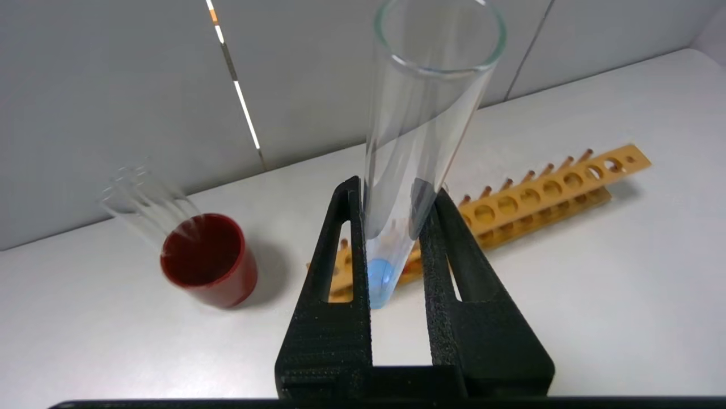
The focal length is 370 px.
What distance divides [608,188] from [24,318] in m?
0.75

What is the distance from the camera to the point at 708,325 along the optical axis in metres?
0.41

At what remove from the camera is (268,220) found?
1.574 ft

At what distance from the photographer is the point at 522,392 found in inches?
2.61

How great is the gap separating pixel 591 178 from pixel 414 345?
28.0 centimetres

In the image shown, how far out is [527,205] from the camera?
396 millimetres

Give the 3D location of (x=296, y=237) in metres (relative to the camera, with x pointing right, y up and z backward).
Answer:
(-0.080, -0.046, -0.467)

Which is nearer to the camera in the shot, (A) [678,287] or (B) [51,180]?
(B) [51,180]

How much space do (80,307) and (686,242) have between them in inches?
29.51

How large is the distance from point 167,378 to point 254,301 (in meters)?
0.12

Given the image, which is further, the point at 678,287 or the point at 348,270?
the point at 678,287

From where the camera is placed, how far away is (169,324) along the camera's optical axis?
0.41 metres

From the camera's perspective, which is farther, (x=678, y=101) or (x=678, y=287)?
(x=678, y=101)

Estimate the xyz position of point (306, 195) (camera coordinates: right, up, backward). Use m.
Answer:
(-0.072, 0.009, -0.501)

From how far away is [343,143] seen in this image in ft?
1.78

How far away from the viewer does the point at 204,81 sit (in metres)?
0.38

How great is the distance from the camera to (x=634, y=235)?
47.2 cm

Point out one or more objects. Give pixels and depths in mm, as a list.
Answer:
- dark red cup [209, 267]: 425 mm
- rack [544, 199]: 400 mm
